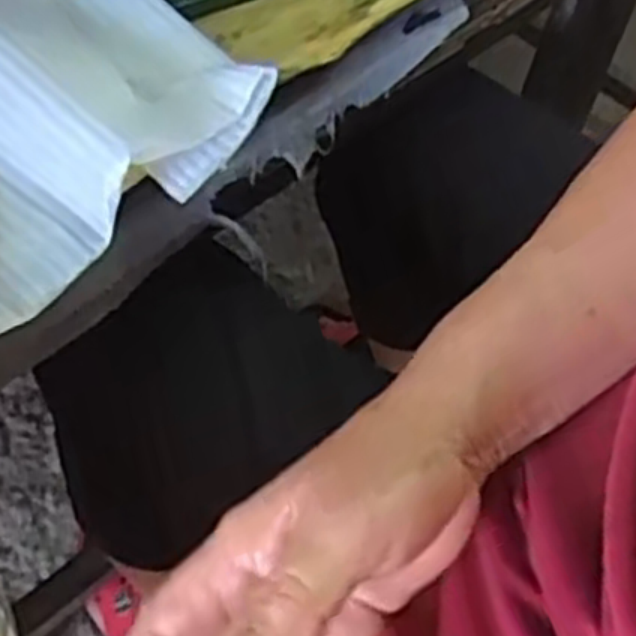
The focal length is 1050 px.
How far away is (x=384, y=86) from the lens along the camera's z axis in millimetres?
518

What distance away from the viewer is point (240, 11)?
50.9 cm

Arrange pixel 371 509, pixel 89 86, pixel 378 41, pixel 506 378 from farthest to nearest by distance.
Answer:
pixel 378 41 → pixel 89 86 → pixel 506 378 → pixel 371 509

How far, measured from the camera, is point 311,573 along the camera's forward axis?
0.29 metres

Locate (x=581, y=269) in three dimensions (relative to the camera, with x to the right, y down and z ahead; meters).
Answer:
(0.085, -0.016, 0.351)

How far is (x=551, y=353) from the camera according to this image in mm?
341

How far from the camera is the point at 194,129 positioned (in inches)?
16.41

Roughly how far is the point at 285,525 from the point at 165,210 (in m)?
0.19

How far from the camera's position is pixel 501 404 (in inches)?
13.01

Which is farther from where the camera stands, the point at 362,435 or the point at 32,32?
the point at 32,32

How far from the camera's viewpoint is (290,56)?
48.1 centimetres

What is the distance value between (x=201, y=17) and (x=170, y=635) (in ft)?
1.00

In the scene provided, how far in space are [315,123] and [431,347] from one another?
19.3cm

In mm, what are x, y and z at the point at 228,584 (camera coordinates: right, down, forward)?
(-26, 77, 314)

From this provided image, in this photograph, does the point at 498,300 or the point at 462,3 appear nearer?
the point at 498,300

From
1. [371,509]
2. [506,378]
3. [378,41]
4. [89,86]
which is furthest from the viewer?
[378,41]

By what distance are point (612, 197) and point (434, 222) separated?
21.67 inches

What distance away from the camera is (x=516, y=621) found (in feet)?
1.09

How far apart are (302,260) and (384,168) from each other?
0.848ft

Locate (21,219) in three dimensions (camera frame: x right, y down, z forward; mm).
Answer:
(-122, -40, 423)

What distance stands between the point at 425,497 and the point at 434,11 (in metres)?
0.30

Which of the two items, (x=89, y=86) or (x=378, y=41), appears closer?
(x=89, y=86)

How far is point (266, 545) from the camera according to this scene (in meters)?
0.31
